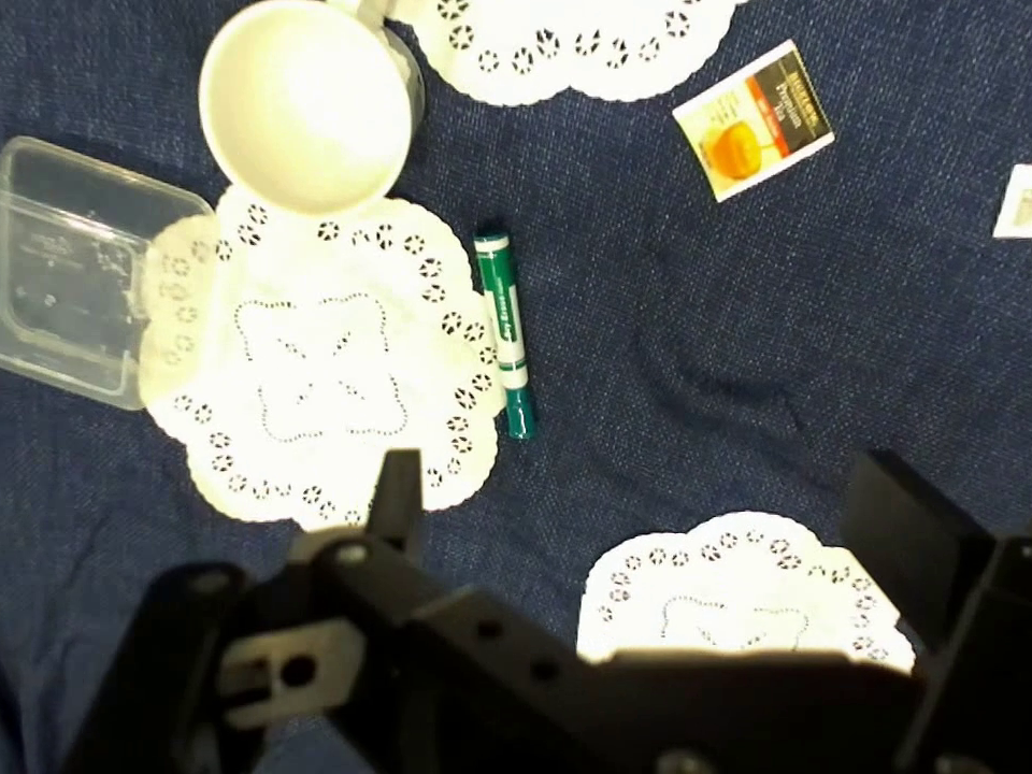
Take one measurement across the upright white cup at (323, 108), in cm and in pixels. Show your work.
Physical size ≈ 9.7 cm
Opposite edges: (199, 108), (412, 108)
Size in pixels = 412 - 199 = 213 px
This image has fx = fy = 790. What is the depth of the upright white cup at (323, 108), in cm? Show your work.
Distance from the camera = focal length * physical size / size in pixels = 790 * 9.7 / 213 = 36.0 cm
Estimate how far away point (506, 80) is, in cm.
41.2
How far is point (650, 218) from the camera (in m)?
0.438
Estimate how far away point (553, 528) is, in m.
0.539
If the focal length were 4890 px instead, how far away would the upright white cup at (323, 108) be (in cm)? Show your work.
Distance from the camera = focal length * physical size / size in pixels = 4890 * 9.7 / 213 = 222.7 cm
